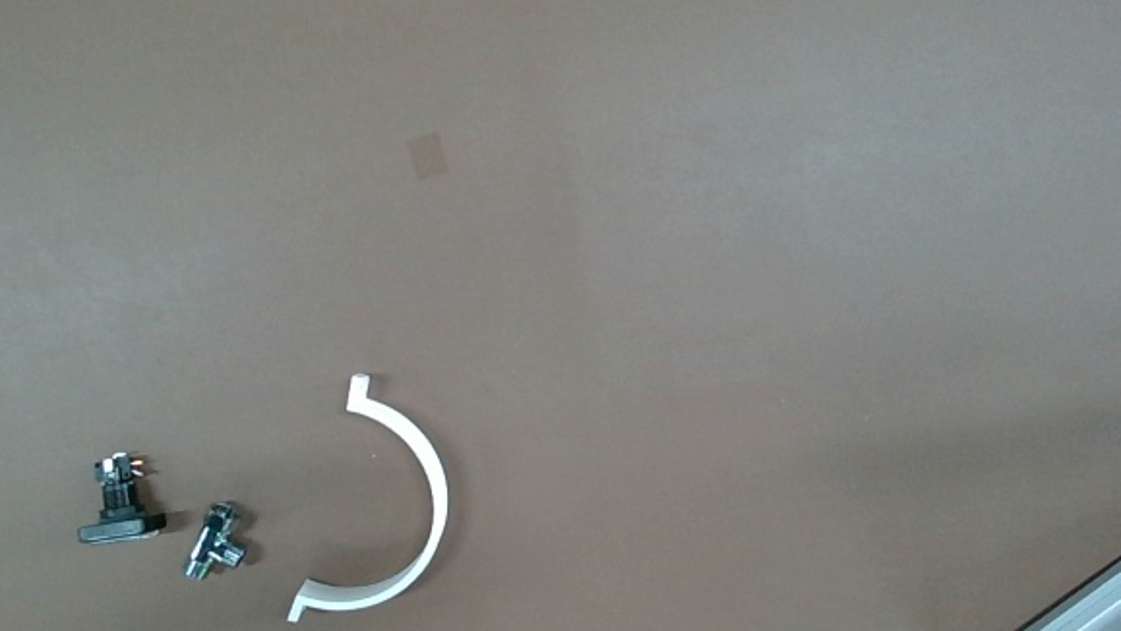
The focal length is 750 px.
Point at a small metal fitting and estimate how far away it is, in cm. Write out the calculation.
Location: (213, 548)
Edge pixels: (201, 536), (244, 553)
Span in the image = sqrt((244 - 201)**2 + (553 - 536)**2) = 46 px
Real span ~ 3.4 cm
Distance from the camera = focal length * real span / span in the image = 750 * 3.4 / 46 = 55.4 cm
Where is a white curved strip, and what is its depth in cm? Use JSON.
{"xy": [316, 595], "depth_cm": 56.6}
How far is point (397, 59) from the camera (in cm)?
53.2
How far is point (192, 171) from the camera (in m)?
0.545
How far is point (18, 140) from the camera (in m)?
0.546
